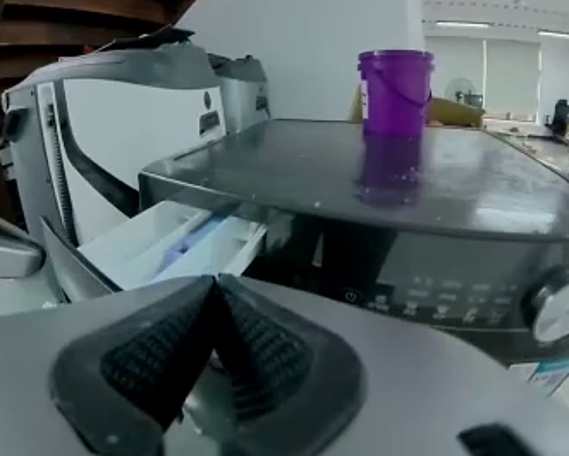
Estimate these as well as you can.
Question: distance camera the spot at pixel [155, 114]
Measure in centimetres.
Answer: 48.6

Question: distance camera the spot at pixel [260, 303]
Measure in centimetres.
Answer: 9.6

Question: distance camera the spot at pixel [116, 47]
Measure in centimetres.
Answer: 47.1

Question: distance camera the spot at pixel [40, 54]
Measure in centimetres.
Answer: 86.2

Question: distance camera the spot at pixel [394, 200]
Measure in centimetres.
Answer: 24.9

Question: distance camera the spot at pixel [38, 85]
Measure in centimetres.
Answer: 39.4

